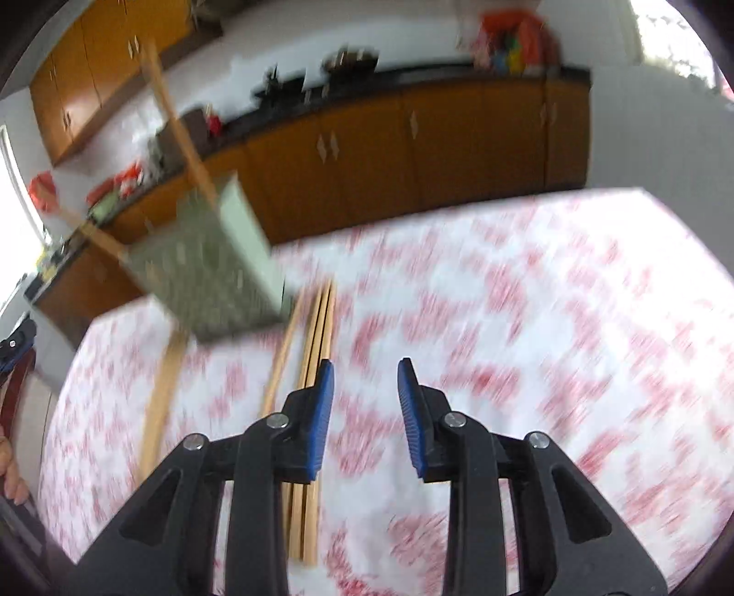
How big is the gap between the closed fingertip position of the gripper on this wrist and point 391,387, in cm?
8.2

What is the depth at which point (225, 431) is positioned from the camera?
0.202 meters

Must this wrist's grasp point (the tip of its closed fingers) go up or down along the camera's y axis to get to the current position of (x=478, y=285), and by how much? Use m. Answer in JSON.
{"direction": "up", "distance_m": 0.050}

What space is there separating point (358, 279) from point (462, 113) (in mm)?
1222

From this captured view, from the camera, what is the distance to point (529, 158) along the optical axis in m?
1.198

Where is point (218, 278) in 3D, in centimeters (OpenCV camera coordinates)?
(-12.8, -1.8, 22.0)

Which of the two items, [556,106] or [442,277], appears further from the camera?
[556,106]

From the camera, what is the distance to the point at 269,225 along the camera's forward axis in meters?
1.402

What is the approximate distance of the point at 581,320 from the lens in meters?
0.195

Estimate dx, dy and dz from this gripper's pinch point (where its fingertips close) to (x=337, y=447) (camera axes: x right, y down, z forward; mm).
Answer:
(-21, 68, 49)

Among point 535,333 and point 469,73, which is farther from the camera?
point 469,73

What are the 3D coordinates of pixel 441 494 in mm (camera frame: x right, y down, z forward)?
(47, 121, 139)

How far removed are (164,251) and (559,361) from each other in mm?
329

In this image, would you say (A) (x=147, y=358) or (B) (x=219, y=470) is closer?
(B) (x=219, y=470)

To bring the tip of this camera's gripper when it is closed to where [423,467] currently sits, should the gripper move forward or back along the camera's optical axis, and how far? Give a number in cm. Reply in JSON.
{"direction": "back", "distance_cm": 6.3}

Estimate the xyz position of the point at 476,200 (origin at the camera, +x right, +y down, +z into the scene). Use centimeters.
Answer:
(60.3, -54.2, 139.1)

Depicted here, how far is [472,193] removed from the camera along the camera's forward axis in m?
1.359

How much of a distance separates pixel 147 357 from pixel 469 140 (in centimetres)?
145.4

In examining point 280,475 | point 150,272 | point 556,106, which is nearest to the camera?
point 280,475

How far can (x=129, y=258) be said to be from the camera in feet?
0.600

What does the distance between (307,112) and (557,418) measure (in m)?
1.316

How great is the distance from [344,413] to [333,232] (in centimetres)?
136.3

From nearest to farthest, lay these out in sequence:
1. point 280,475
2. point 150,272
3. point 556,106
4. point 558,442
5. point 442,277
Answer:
1. point 280,475
2. point 558,442
3. point 150,272
4. point 442,277
5. point 556,106

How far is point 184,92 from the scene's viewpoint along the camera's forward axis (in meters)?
1.186

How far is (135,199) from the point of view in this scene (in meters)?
1.131

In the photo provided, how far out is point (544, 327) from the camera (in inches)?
7.99

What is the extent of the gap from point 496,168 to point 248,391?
4.944ft
